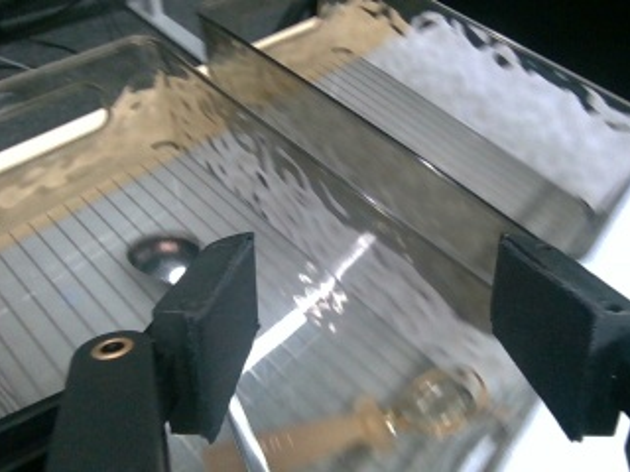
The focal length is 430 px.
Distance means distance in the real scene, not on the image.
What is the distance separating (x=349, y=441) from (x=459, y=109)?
264 millimetres

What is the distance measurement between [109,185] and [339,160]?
0.145 m

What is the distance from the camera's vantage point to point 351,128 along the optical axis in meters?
0.222

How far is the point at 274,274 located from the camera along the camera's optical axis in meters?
0.244

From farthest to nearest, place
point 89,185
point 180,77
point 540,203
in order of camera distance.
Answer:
point 540,203 > point 89,185 > point 180,77

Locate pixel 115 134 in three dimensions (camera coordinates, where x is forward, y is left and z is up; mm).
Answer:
(266, 122, 62)

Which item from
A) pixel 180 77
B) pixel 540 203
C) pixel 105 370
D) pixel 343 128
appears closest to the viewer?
pixel 105 370

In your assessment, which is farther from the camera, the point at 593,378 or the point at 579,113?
the point at 579,113

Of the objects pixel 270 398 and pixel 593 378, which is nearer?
pixel 593 378

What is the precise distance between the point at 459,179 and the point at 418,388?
0.159 meters

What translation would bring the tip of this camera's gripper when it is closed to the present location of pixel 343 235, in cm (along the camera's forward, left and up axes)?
(10.4, 0.1, 0.8)

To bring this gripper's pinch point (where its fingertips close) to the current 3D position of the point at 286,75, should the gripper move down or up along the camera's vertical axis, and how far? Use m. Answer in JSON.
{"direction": "up", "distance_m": 0.096}

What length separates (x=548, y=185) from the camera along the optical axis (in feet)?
1.020

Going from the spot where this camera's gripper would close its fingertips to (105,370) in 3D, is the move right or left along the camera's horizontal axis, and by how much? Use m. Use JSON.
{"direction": "left", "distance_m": 0.045}

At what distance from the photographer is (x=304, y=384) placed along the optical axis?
0.688 ft

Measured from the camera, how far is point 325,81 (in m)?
0.358

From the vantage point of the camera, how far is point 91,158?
0.862 ft

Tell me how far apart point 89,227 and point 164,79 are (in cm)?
9.7

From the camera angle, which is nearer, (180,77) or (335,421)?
(335,421)

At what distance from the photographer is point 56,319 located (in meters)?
0.217

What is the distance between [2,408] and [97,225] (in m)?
0.102

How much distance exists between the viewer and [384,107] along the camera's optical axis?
0.347m

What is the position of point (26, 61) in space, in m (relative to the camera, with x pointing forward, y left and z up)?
(1.380, 0.903, 0.547)

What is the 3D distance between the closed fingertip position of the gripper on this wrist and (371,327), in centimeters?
12.6

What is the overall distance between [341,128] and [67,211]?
0.166 metres

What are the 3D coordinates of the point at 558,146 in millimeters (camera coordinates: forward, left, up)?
(297, -175, 64)

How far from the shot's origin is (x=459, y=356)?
20.8cm
